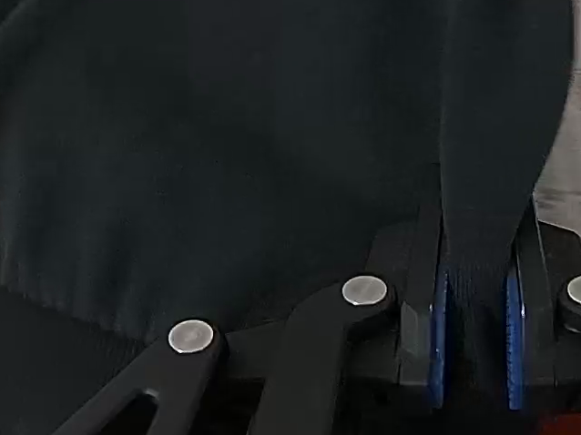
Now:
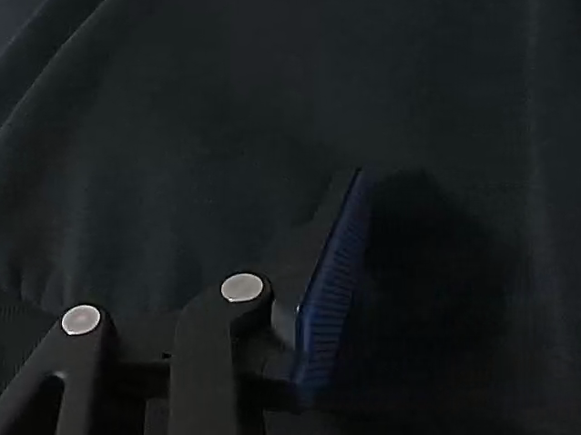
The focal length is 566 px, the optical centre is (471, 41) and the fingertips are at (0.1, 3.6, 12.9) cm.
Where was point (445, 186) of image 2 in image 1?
[357, 181]
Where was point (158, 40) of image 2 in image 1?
[104, 28]
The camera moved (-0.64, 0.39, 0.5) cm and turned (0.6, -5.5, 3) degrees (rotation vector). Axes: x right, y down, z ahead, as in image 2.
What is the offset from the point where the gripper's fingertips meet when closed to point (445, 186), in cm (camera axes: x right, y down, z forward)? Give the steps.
Match in image 1: (357, 181)
Lens distortion: too large to triangulate
Depth ≈ 11.8 cm
Right of the camera = (x - centre x) × depth / focal length = (445 - 471) × 11.8 / 566 = -0.5 cm
Down from the camera = (y - centre y) × depth / focal length = (186 - 41) × 11.8 / 566 = 3.0 cm
From the fingertips = (right, down, depth) - fingertips = (-0.5, 3.0, 11.8) - (0.1, 3.6, 12.9) = (-0.6, -0.6, -1.1) cm
Is that point where the fingertips would close? yes
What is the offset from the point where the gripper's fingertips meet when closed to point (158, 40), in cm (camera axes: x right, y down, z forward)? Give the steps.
Match in image 1: (104, 28)
Lens distortion: too large to triangulate
Depth ≈ 16.0 cm
Right of the camera ≈ -9.9 cm
Down from the camera ≈ 0.0 cm
From the fingertips = (right, down, depth) - fingertips = (-9.9, 0.0, 16.0) - (0.1, 3.6, 12.9) = (-10.0, -3.6, 3.1) cm
Is that point where the fingertips would close? no
